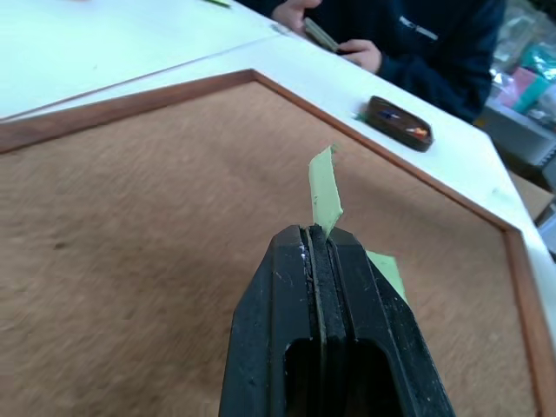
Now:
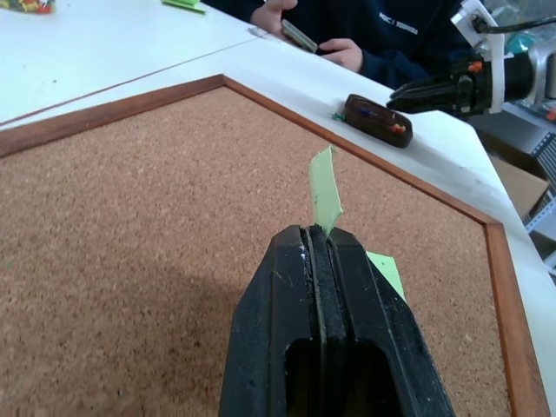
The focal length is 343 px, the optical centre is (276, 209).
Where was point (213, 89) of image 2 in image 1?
[244, 83]
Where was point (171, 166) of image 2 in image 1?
[212, 156]
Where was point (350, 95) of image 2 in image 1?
[372, 97]
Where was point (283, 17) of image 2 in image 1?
[306, 15]
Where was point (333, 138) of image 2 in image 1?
[359, 138]
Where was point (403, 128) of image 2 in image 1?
[424, 132]
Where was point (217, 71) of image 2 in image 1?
[246, 66]
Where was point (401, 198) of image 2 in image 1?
[426, 200]
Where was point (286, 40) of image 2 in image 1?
[307, 38]
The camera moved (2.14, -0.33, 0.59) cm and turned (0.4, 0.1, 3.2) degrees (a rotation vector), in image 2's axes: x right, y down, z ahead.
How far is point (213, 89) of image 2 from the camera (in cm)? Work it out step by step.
Match in image 1: (244, 83)
Lens distortion: small
With the camera's turn undone = (244, 83) rotated by (-0.4, -0.1, -3.2) degrees = (237, 88)
Parallax in x = 237 - 213 = 24 px
Pixels from centre = 237 - 276 = -39 px
Depth = (focal length × move right - pixels from centre × move ahead) / parallax = (343 × 2.14 - (-39) × 0.59) / 24 = (734.02 - (-23.01)) / 24 = 757.03 / 24 = 31.5 cm
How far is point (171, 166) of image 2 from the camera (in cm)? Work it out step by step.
Match in image 1: (212, 156)
Lens distortion: small
With the camera's turn undone = (212, 156) rotated by (-0.4, -0.1, -3.2) degrees = (209, 162)
Parallax in x = 209 - 171 = 38 px
Pixels from centre = 209 - 276 = -67 px
Depth = (focal length × move right - pixels from centre × move ahead) / parallax = (343 × 2.14 - (-67) × 0.59) / 38 = (734.02 - (-39.53)) / 38 = 773.55 / 38 = 20.4 cm
